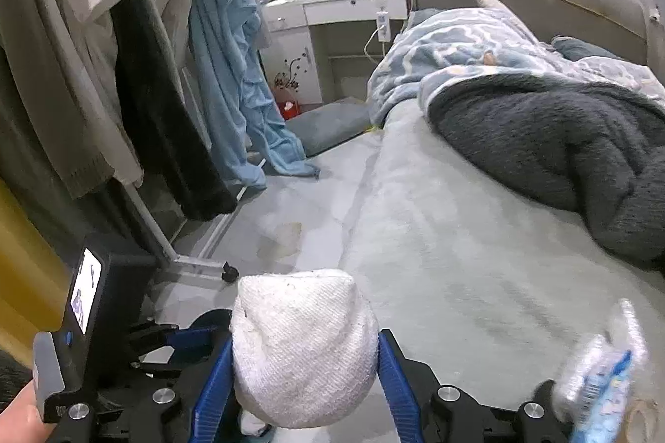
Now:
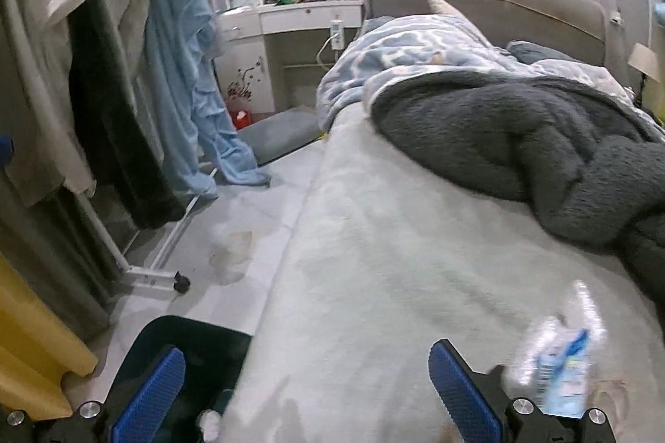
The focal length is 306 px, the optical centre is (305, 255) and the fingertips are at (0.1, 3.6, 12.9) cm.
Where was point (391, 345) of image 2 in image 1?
[448, 354]
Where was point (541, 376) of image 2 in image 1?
[587, 394]
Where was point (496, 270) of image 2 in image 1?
[550, 283]
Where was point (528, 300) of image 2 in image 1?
[578, 315]
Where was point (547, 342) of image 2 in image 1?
[594, 360]
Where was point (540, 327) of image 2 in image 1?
[588, 344]
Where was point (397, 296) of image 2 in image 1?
[457, 305]
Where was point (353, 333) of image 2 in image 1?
[412, 340]
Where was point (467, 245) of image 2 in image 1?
[523, 255]
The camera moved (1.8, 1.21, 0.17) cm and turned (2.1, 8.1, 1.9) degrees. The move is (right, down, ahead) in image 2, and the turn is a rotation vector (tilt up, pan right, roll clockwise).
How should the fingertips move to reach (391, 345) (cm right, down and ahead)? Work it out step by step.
Match in image 1: (448, 354)
Lens distortion: too large to triangulate
Depth ≈ 20.0 cm
Right of the camera ≈ 6.0 cm
Down from the camera ≈ 6.2 cm
From the fingertips = (right, down, depth) - fingertips = (6.0, 6.2, 20.0) - (0.1, 3.6, 12.9) = (5.9, 2.6, 7.1) cm
Between the fingers? no
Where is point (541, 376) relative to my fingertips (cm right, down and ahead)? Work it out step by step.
Match in image 1: (587, 394)
Lens distortion: too large to triangulate
Depth ≈ 11.6 cm
Right of the camera ≈ 12.5 cm
Down from the camera ≈ 6.4 cm
From the fingertips = (right, down, depth) - fingertips = (12.5, 6.4, 11.6) - (0.1, 3.6, 12.9) = (12.4, 2.8, -1.3) cm
Between the fingers? no
